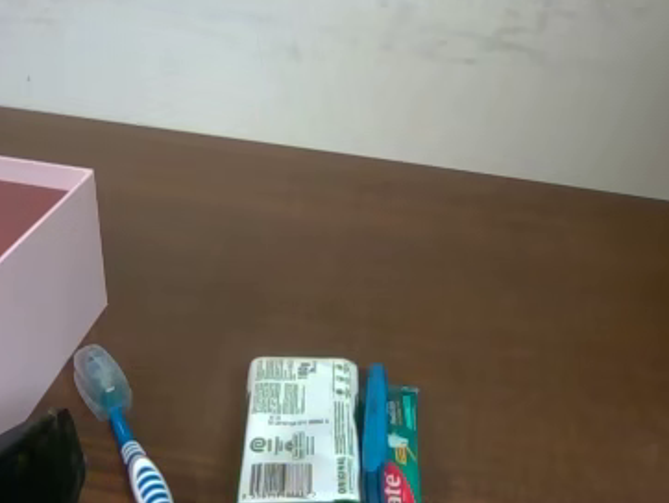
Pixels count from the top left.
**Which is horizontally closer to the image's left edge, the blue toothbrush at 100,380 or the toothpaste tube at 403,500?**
the blue toothbrush

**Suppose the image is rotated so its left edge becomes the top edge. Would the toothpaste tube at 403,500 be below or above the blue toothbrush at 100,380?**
below

